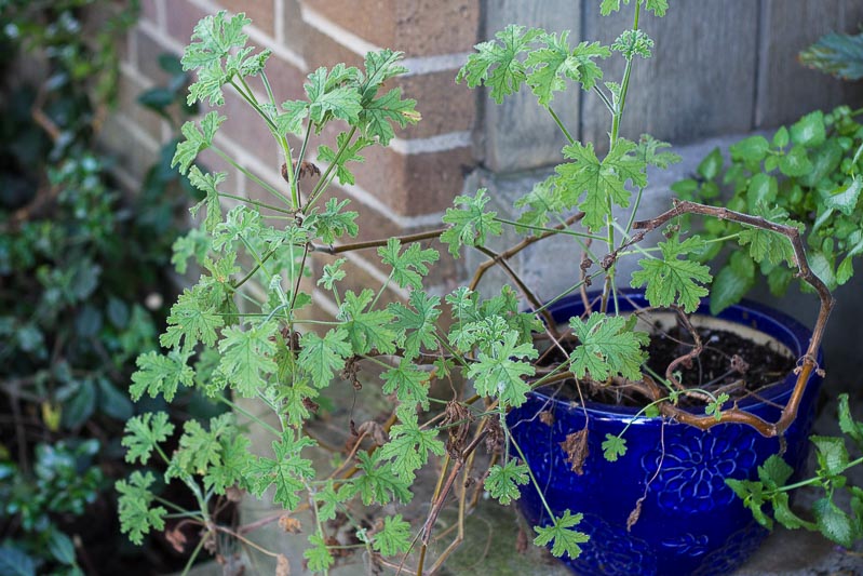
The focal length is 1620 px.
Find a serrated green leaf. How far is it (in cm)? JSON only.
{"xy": [599, 179], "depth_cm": 130.1}
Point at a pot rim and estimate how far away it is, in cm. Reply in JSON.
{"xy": [732, 315], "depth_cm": 160.9}
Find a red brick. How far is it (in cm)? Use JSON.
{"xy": [415, 178], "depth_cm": 167.3}
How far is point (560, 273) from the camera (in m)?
1.672
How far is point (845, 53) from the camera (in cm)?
166.6
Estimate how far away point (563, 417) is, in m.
1.431
